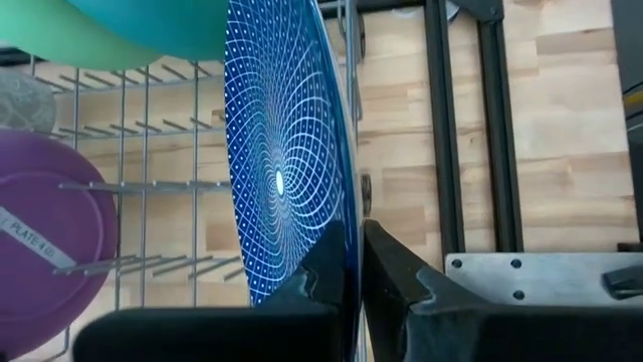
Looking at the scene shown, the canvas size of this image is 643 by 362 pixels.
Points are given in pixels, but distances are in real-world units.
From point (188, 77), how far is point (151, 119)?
0.07 m

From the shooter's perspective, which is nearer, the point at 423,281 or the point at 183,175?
the point at 423,281

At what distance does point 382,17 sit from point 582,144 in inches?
9.95

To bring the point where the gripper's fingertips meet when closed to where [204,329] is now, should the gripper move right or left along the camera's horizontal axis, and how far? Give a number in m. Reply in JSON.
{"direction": "left", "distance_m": 0.023}

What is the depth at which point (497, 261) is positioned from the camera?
0.32 meters

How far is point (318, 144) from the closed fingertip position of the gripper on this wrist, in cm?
4.1

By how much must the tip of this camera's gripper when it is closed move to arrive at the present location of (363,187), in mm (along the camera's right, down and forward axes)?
(34, -11, 259)

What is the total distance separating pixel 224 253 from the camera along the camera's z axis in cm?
39.2

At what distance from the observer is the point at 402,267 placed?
0.07m

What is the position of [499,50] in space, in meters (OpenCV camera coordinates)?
(0.185, -0.136, 0.341)

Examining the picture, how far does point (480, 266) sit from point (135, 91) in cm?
46.0

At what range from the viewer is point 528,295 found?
0.32 meters

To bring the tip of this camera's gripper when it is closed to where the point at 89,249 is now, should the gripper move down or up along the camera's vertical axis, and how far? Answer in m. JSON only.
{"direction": "down", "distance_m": 0.046}

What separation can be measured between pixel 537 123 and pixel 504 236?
124 mm

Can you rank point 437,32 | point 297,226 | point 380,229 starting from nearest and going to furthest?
point 380,229 → point 297,226 → point 437,32

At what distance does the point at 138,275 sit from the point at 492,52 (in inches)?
19.24

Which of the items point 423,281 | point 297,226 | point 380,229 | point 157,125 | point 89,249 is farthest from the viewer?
point 157,125

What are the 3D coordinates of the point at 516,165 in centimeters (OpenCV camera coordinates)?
(20.3, -1.6, 34.2)

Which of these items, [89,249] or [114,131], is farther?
[114,131]

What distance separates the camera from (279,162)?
168mm

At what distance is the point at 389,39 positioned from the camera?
37.4cm

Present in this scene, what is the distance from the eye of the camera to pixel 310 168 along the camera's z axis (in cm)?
13.8

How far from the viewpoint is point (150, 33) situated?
0.801 ft

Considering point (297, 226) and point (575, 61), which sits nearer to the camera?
point (297, 226)

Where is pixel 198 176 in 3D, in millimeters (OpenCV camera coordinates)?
(-153, -5, 402)

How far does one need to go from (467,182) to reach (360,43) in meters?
0.19

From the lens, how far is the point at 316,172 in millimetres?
134
